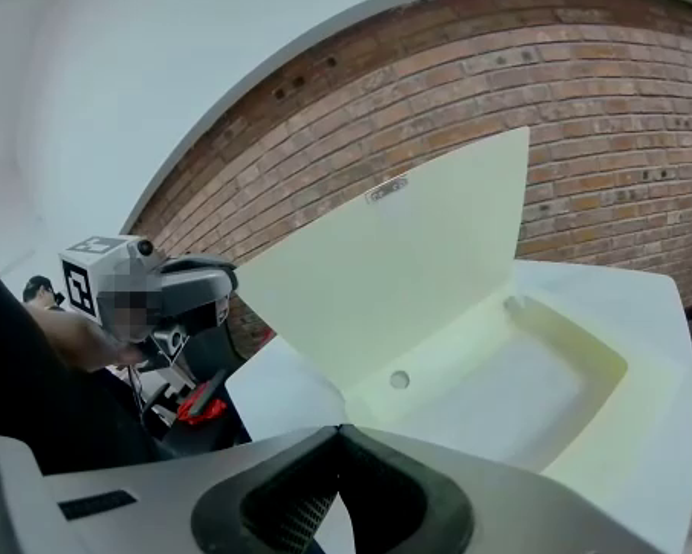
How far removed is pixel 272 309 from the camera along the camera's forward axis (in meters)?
0.228

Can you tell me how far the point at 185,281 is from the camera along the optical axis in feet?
0.578

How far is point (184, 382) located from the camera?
1.961 m

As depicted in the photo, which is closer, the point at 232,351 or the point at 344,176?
the point at 344,176

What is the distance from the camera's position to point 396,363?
1.125ft

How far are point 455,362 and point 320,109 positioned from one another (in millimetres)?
799

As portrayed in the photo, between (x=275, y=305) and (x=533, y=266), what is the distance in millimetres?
500

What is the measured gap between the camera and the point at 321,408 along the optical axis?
345 mm

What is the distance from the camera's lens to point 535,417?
0.617ft

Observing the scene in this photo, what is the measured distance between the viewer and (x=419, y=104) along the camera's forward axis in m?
0.610

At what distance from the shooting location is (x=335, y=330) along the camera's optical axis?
0.274 meters

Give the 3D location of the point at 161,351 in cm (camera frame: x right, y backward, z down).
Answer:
(-20.6, -20.6, 7.6)

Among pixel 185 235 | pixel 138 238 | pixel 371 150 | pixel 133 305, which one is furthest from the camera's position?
pixel 185 235

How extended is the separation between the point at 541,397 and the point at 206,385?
1.055 meters

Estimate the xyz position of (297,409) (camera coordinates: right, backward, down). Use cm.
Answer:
(-8.7, -36.2, 23.4)

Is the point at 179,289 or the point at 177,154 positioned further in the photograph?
the point at 177,154

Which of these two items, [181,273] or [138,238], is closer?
[181,273]

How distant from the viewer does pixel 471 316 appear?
357 mm

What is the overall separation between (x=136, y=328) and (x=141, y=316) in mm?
15

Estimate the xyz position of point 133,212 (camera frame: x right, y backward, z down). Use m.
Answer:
(-1.064, -0.928, -0.368)

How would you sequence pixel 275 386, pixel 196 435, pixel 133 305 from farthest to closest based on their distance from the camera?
pixel 196 435 > pixel 275 386 > pixel 133 305

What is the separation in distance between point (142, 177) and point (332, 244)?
1116 millimetres

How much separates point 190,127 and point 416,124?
730 mm
